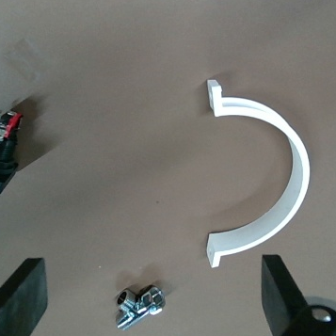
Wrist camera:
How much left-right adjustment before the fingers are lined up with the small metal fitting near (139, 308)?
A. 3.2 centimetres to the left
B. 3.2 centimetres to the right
A.
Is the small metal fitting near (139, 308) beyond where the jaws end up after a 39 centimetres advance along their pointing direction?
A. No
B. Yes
A.
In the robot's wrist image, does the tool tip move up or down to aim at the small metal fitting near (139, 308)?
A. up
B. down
B.
